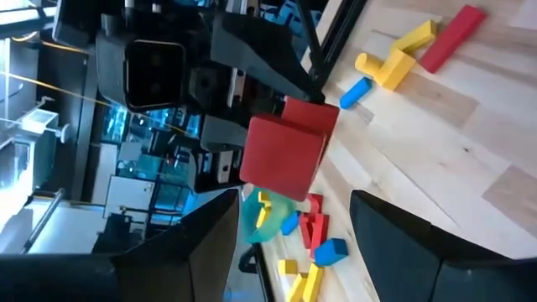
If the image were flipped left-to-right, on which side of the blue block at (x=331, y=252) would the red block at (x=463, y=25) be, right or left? left
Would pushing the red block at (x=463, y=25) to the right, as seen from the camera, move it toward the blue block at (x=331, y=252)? no
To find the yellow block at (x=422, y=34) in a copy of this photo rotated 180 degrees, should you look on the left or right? left
